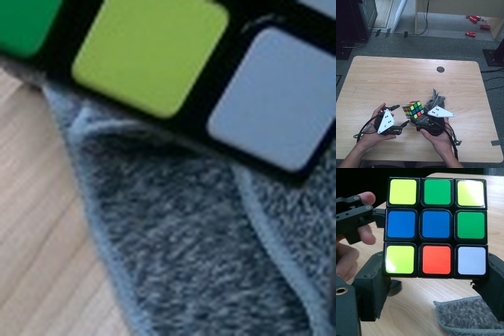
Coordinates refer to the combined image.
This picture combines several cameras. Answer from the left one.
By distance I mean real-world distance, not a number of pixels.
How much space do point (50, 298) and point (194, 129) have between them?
0.13 metres

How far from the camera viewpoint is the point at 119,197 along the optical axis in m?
0.24

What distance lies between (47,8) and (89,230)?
0.512 feet

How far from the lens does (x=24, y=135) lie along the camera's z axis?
291 millimetres

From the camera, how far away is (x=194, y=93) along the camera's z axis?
0.319 ft

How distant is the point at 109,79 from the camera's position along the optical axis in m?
0.10

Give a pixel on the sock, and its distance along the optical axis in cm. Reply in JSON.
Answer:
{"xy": [226, 275], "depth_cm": 21.5}

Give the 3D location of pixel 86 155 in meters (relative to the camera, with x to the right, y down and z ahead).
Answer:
(-0.030, -0.005, 0.258)

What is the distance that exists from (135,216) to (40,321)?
0.158 ft

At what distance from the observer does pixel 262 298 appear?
20.8cm

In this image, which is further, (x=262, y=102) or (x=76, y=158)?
(x=76, y=158)

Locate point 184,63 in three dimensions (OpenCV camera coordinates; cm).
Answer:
(0.2, -1.4, 9.5)

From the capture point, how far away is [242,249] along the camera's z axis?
223 mm

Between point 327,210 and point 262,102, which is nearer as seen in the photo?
point 262,102

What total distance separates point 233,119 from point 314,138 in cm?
1.1

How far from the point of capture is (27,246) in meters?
0.24

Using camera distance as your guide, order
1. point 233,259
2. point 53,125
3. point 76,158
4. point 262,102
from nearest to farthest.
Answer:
point 262,102 → point 233,259 → point 76,158 → point 53,125

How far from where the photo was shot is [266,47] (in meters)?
0.10
